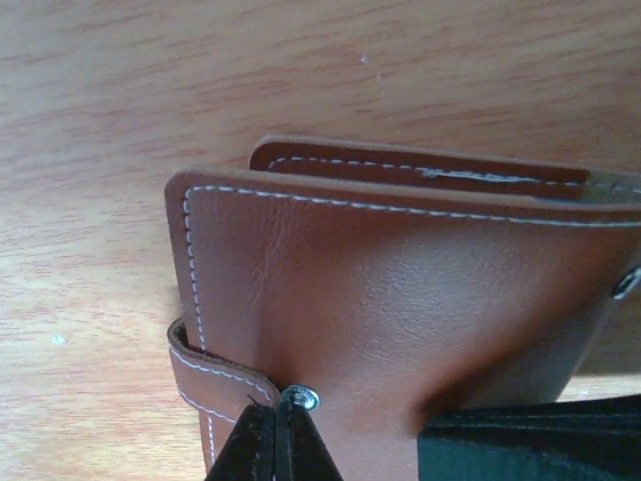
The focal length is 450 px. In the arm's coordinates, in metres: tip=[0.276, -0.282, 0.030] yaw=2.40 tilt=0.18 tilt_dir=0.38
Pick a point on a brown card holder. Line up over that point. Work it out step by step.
Brown card holder: at (410, 285)
Going straight down, the gripper lands at: (279, 389)
Error right in the image ≈ 0.025 m
Error up in the image ≈ 0.032 m
Image right, in the arm's axes = (cos(yaw), sin(yaw)) = (cos(2.40), sin(2.40)) = (-0.737, 0.675)
Image up, in the arm's axes = (-sin(yaw), cos(yaw)) = (-0.675, -0.737)
Move = error right * image right + error up * image up = 0.025 * (-0.737, 0.675) + 0.032 * (-0.675, -0.737) = (-0.040, -0.007) m
New position = tip + move = (0.276, -0.282) + (-0.040, -0.007) = (0.236, -0.289) m
Distance to move = sqrt((-0.040)^2 + (-0.007)^2) = 0.041 m
Lined up before moving (within 0.02 m)? 0.041 >= 0.02, so no
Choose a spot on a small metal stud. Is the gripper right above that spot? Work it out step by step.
Small metal stud: at (632, 279)
Going straight down, the gripper lands at: (279, 389)
Error right in the image ≈ 0.064 m
Error up in the image ≈ 0.035 m
Image right, in the arm's axes = (cos(yaw), sin(yaw)) = (cos(2.40), sin(2.40)) = (-0.737, 0.675)
Image up, in the arm's axes = (-sin(yaw), cos(yaw)) = (-0.675, -0.737)
Move = error right * image right + error up * image up = 0.064 * (-0.737, 0.675) + 0.035 * (-0.675, -0.737) = (-0.071, 0.017) m
New position = tip + move = (0.276, -0.282) + (-0.071, 0.017) = (0.205, -0.265) m
Distance to move = sqrt((-0.071)^2 + 0.017^2) = 0.073 m
Lined up (within 0.02 m)? 0.073 >= 0.02, so no
